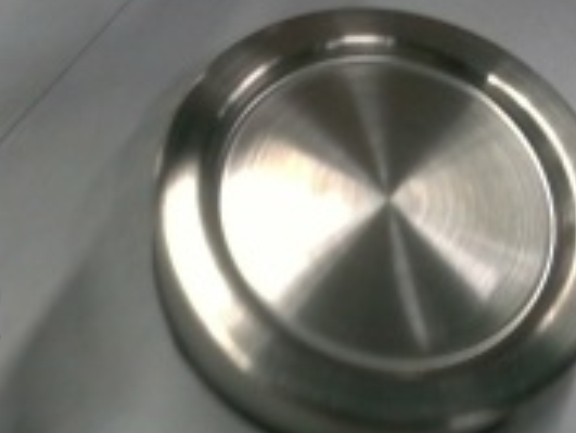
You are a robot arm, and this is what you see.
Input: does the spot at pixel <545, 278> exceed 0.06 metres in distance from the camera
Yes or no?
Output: Yes.
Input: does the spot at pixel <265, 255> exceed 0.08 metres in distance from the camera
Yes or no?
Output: Yes.
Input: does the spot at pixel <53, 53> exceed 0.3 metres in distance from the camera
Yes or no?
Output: No.
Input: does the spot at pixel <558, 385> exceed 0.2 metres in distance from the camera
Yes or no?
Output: No.
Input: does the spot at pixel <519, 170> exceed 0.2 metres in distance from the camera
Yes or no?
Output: No.
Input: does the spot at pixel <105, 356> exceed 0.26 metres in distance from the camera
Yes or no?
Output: No.
